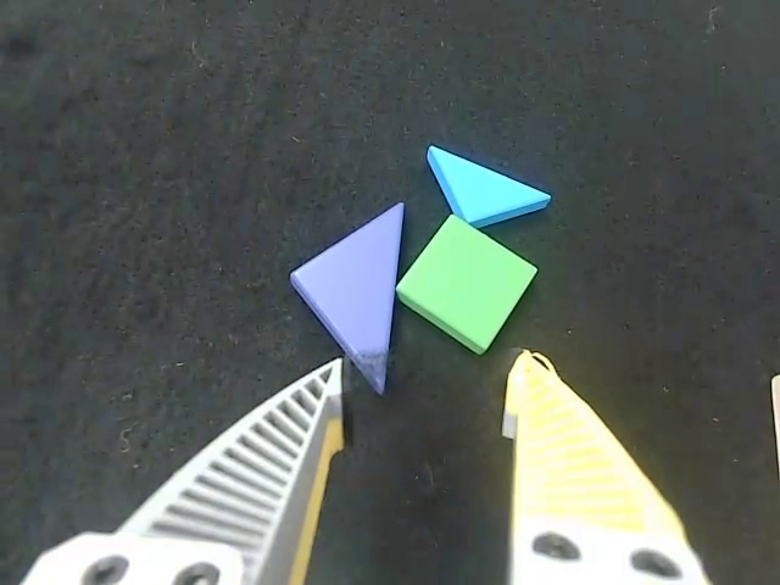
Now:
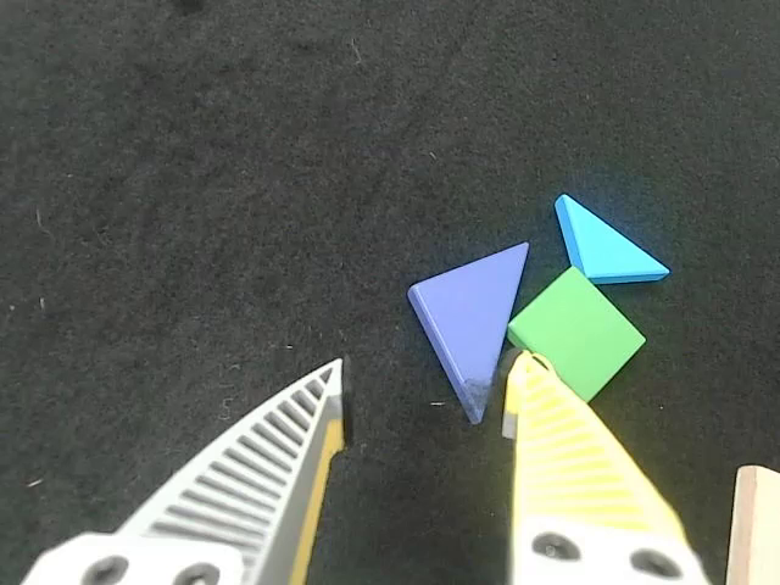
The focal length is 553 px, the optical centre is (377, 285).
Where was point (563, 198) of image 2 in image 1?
[432, 150]
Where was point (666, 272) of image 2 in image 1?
[549, 198]
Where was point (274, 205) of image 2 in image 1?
[141, 227]
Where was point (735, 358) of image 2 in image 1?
[635, 265]
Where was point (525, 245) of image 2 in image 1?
[400, 205]
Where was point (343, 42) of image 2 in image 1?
[183, 48]
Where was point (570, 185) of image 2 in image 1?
[440, 136]
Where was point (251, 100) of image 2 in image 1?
[99, 128]
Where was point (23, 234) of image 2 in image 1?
out of view
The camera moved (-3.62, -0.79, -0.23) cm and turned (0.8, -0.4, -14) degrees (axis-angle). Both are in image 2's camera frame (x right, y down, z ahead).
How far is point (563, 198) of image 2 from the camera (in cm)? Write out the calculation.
Same point in image 1: (432, 150)
Lens distortion: small
Without the rotation = (432, 150) rotated by (-0.8, 0.4, 14) degrees = (466, 176)
Disparity in x = 466 − 563 = -97 px
Pixels from centre = 466 − 377 = 89 px
Depth = (focal length × move right − pixels from centre × move ahead) / disparity = (553 × (-3.62) − 89 × (-0.23)) / (-97) = (-2001.86 − (-20.47)) / (-97) = -1981.39 / (-97) = 20.4 cm
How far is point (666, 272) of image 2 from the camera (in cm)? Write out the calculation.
Same point in image 1: (549, 198)
Lens distortion: small
Without the rotation = (549, 198) rotated by (-0.8, 0.4, 14) degrees = (568, 250)
Disparity in x = 568 − 666 = -98 px
Pixels from centre = 568 − 377 = 191 px
Depth = (focal length × move right − pixels from centre × move ahead) / disparity = (553 × (-3.62) − 191 × (-0.23)) / (-98) = (-2001.86 − (-43.93)) / (-98) = -1957.93 / (-98) = 20.0 cm
